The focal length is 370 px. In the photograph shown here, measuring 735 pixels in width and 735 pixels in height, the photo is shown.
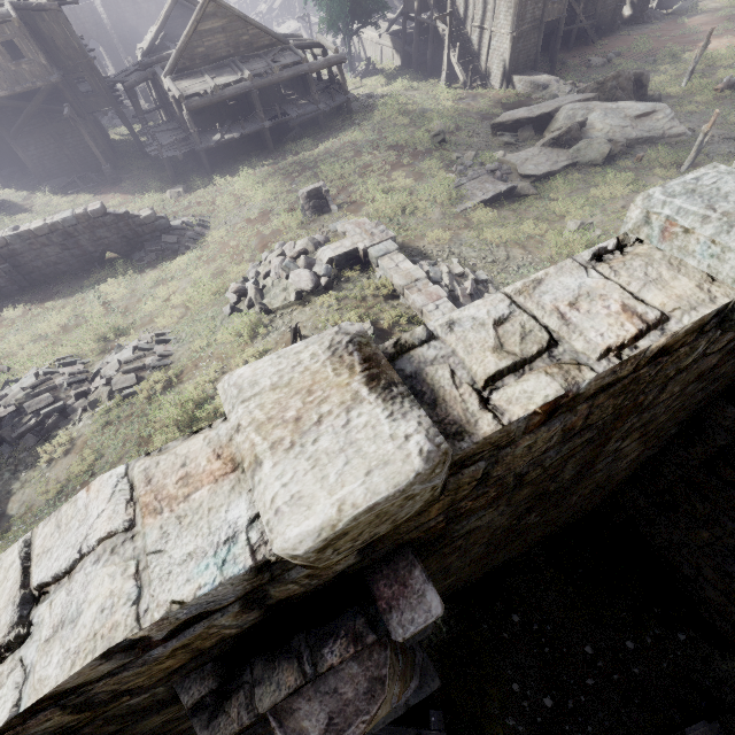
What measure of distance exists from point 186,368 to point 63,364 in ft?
17.3

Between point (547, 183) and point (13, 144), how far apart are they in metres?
34.1

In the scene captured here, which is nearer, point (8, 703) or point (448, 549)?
point (8, 703)

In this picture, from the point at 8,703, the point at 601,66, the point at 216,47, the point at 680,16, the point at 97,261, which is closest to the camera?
the point at 8,703

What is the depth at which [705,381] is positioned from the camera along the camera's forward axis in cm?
300

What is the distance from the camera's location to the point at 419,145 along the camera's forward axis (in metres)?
21.5

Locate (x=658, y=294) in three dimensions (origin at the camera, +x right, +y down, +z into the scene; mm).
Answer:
(1388, -348, 1752)

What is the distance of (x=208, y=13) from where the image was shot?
73.3 feet

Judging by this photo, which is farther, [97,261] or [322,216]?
[97,261]

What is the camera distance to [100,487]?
1457mm

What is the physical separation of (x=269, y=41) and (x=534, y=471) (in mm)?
32643

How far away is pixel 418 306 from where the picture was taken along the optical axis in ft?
34.3

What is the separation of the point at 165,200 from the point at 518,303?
26795 mm

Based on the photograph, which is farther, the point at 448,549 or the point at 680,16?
the point at 680,16

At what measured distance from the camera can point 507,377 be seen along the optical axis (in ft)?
5.13

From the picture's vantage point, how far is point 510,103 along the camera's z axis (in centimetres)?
2706

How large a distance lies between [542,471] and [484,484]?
0.74m

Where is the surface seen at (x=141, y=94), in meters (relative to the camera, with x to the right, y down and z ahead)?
(-23.14, -27.97, 37.69)

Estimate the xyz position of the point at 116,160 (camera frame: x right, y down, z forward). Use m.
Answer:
(-19.48, -16.09, 28.53)

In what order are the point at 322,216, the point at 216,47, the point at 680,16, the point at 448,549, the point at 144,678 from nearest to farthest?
the point at 144,678 → the point at 448,549 → the point at 322,216 → the point at 216,47 → the point at 680,16

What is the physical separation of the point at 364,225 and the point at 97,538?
1309 centimetres

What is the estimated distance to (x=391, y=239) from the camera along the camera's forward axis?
41.0 feet

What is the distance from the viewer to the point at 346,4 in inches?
1296
